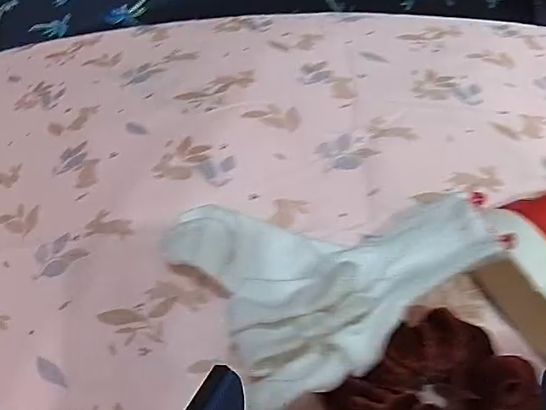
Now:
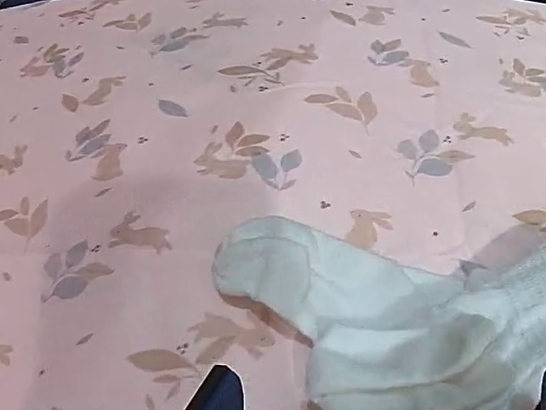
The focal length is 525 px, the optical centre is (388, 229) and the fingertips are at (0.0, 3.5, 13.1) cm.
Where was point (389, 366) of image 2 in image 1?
[282, 305]
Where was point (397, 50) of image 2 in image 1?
[323, 70]
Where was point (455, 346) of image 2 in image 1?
[327, 282]
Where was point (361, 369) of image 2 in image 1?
[262, 309]
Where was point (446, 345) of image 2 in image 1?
[323, 284]
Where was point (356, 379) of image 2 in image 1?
[258, 316]
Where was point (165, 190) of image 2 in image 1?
[129, 191]
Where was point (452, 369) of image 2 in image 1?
[325, 300]
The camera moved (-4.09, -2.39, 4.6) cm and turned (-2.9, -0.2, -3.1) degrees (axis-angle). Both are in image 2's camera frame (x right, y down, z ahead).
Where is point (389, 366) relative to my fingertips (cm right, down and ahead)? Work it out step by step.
Match in image 1: (282, 305)
Lens distortion: small
Without the rotation = (282, 305) rotated by (2.9, 0.2, 3.1) degrees = (281, 272)
Shift in x = 281 − 389 = -108 px
Pixels from centre = 281 − 388 = -107 px
Depth = (focal length × move right − pixels from centre × move ahead) ÷ shift = (525 × (-4.09) − (-107) × 4.6) ÷ (-108) = (-2147.25 − (-492.2)) ÷ (-108) = -1655.05 ÷ (-108) = 15.3 cm
Right of the camera = (x − centre x) × depth ÷ focal length = (389 − 388) × 15.3 ÷ 525 = 0.0 cm
Down from the camera = (y − centre y) × depth ÷ focal length = (366 − 229) × 15.3 ÷ 525 = 4.0 cm
From the fingertips = (right, down, depth) − fingertips = (0.0, 4.0, 15.3) − (0.0, 3.5, 13.1) = (0.0, 0.5, 2.2) cm
Would the fingertips close on that exact spot? no
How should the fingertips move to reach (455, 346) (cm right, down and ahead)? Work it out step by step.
Match in image 1: (327, 282)
Lens distortion: small
Without the rotation = (327, 282) rotated by (2.9, 0.2, 3.1) degrees = (327, 252)
Shift in x = 327 − 455 = -128 px
Pixels from centre = 327 − 388 = -61 px
Depth = (focal length × move right − pixels from centre × move ahead) ÷ shift = (525 × (-4.09) − (-61) × 4.6) ÷ (-128) = (-2147.25 − (-280.6)) ÷ (-128) = -1866.65 ÷ (-128) = 14.6 cm
Right of the camera = (x − centre x) × depth ÷ focal length = (455 − 388) × 14.6 ÷ 525 = 1.9 cm
Down from the camera = (y − centre y) × depth ÷ focal length = (346 − 229) × 14.6 ÷ 525 = 3.3 cm
From the fingertips = (right, down, depth) − fingertips = (1.9, 3.3, 14.6) − (0.0, 3.5, 13.1) = (1.9, -0.2, 1.5) cm
Would the fingertips close on that exact spot? no
